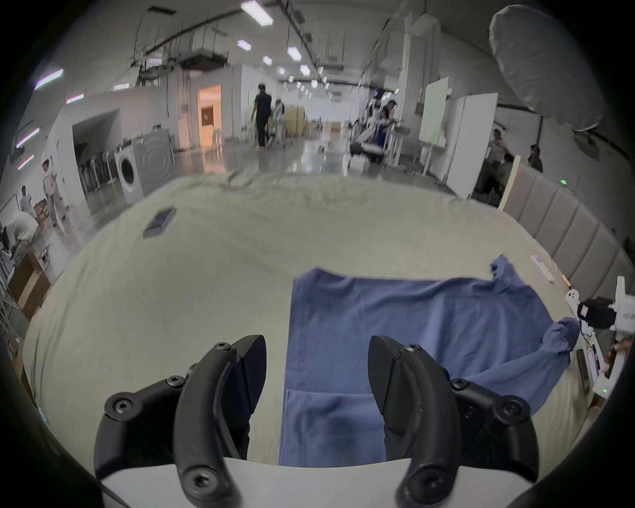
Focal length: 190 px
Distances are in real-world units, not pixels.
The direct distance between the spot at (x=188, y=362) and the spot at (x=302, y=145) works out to 553 cm.
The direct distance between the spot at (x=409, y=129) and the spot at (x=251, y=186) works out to 386 cm.
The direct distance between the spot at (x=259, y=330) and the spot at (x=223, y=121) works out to 734 cm.
